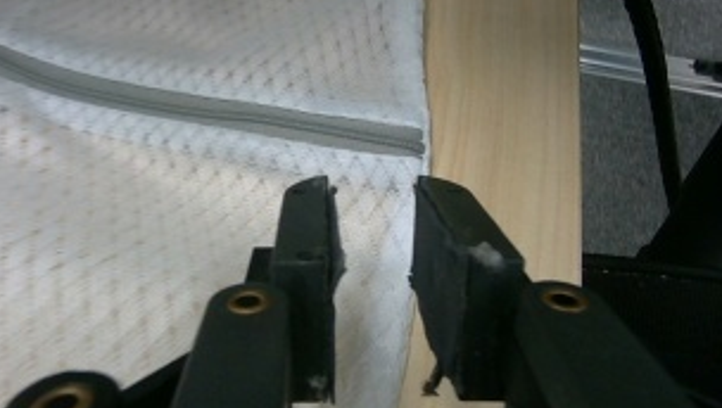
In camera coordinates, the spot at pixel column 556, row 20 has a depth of 0.20 m.
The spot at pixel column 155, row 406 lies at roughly 0.06 m from the camera.
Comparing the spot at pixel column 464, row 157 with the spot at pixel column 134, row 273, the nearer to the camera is the spot at pixel column 134, row 273.
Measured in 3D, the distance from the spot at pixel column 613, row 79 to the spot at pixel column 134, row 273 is 1.14 m.
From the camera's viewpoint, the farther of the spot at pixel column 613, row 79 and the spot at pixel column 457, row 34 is the spot at pixel column 613, row 79.
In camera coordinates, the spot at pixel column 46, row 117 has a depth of 0.16 m.
